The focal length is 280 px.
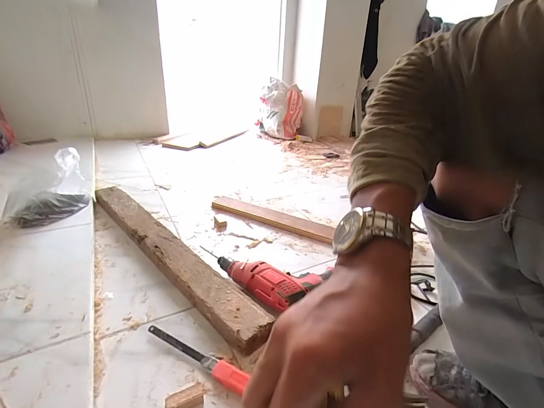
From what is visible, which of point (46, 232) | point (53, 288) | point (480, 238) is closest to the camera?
point (480, 238)

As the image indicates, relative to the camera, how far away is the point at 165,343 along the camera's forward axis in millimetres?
511

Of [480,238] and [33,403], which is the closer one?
[480,238]

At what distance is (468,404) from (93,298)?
2.153 ft

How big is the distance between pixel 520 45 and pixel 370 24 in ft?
6.962

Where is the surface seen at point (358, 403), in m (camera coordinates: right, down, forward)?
(0.050, 0.114, 0.166)

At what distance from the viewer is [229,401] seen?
0.436m

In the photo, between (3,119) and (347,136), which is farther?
(347,136)

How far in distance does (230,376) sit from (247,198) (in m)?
0.651

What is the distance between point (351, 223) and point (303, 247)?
571 mm

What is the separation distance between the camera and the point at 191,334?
0.530m

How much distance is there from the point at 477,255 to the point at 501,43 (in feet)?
0.649

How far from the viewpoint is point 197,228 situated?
2.795ft

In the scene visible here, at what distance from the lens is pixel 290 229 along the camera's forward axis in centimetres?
86.0

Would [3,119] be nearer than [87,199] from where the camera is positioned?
No

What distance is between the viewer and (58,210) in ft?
2.680

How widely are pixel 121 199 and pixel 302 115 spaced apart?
1.232m

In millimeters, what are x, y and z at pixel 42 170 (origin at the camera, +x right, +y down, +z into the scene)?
(-869, -131, 1128)

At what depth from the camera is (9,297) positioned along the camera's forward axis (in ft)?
1.843

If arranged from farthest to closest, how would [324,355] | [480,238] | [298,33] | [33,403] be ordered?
1. [298,33]
2. [33,403]
3. [480,238]
4. [324,355]

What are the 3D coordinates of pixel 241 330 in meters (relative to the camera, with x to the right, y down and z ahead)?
(-0.050, 0.213, 0.493)

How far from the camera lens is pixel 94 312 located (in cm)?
56.0

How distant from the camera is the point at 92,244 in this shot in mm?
742
